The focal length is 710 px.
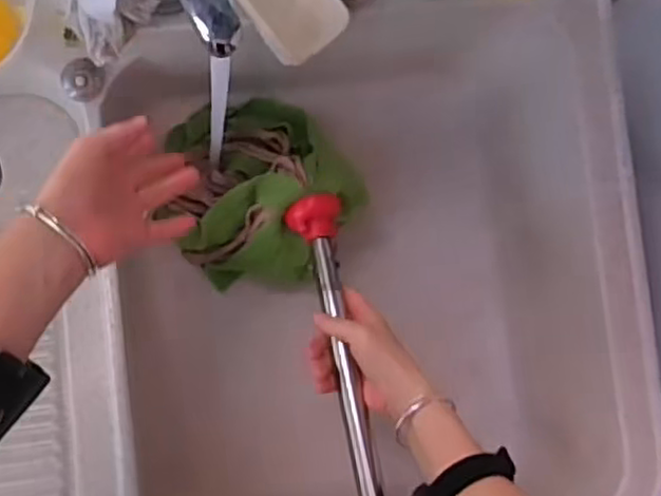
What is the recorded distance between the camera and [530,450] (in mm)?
808

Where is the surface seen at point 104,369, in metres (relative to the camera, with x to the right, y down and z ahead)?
(-0.217, 0.116, 0.649)

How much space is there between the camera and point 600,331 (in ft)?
2.31

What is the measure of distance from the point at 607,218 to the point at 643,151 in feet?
0.47

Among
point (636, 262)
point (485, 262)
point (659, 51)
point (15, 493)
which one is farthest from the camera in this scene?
point (485, 262)

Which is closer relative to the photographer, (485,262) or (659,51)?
(659,51)

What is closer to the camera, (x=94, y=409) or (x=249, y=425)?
(x=94, y=409)

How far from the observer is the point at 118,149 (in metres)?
0.47

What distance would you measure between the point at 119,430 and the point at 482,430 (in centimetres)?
44.0

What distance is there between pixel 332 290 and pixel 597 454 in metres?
0.30

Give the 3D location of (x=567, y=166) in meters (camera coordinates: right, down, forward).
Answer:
(0.220, -0.076, 0.724)

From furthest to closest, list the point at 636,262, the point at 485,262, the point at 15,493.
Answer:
the point at 485,262 → the point at 636,262 → the point at 15,493

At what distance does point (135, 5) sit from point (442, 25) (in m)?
0.38

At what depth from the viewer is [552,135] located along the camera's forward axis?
73.8 cm

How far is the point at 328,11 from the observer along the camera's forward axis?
616mm

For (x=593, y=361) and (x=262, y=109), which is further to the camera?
(x=262, y=109)

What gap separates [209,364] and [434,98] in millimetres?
408

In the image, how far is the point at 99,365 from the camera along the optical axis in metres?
0.65

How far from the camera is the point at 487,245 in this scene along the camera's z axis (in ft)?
2.79

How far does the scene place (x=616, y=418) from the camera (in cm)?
69.4

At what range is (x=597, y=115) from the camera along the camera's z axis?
2.319 feet

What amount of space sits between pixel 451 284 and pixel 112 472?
0.47m

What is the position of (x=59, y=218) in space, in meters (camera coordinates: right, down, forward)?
(-0.168, -0.018, 0.420)
